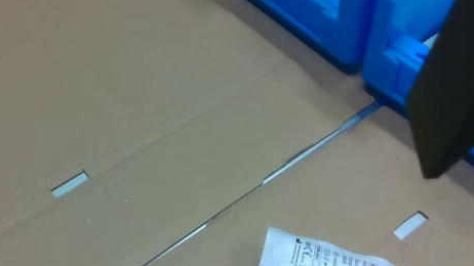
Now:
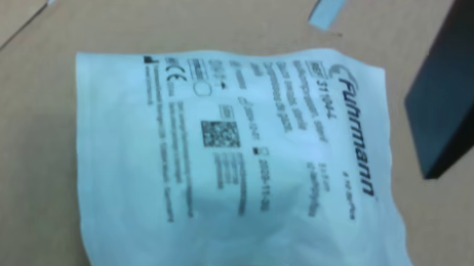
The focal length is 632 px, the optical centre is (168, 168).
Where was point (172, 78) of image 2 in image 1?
[305, 253]
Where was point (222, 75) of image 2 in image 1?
[327, 258]
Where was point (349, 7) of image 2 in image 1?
[420, 230]
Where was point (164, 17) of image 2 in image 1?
[318, 207]
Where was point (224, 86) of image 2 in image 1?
[325, 264]
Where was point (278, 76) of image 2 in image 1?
out of view
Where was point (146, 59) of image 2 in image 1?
[297, 240]
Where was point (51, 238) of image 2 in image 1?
out of view
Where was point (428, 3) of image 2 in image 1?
[466, 241]
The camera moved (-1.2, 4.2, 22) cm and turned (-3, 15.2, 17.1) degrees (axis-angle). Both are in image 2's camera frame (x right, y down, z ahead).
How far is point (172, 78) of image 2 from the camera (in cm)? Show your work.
Same point in image 1: (305, 253)
Lens distortion: small
Corrected for the turn = (305, 253) rotated by (3, -15.2, -17.1) degrees = (151, 200)
Shift in y = 200 - 78 = 122 px
Pixels from centre = 200 - 168 = 32 px
Depth = (focal length * move down - pixels from centre * move ahead) / shift = (632 * 4.2 - 32 * 22) / 122 = (2654.4 - 704) / 122 = 1950.4 / 122 = 16.0 cm
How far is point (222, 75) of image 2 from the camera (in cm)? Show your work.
Same point in image 1: (327, 258)
Lens distortion: small
Corrected for the turn = (327, 258) rotated by (3, -15.2, -17.1) degrees = (172, 198)
Shift in y = 198 - 75 = 123 px
Pixels from centre = 198 - 168 = 30 px
Depth = (focal length * move down - pixels from centre * move ahead) / shift = (632 * 4.2 - 30 * 22) / 123 = (2654.4 - 660) / 123 = 1994.4 / 123 = 16.2 cm
